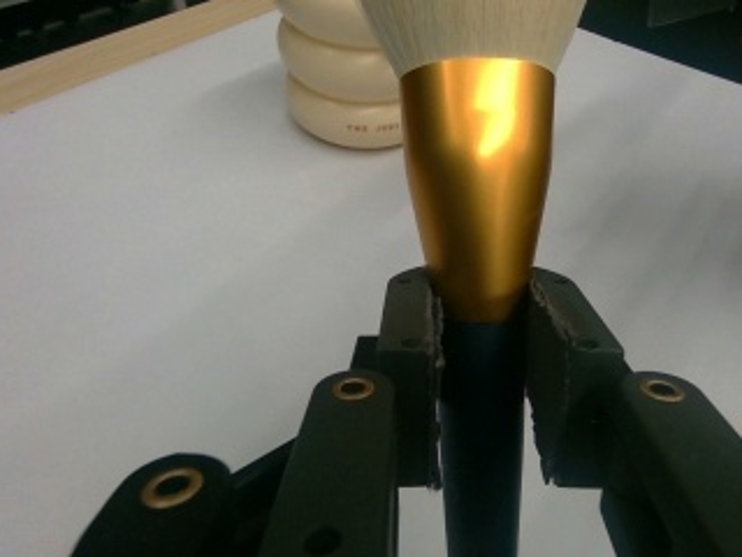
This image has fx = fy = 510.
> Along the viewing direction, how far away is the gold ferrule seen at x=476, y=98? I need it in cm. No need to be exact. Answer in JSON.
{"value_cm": 8}
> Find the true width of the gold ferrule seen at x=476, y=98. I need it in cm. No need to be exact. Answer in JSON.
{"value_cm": 2}
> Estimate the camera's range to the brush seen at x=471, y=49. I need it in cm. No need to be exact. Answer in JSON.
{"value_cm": 8}
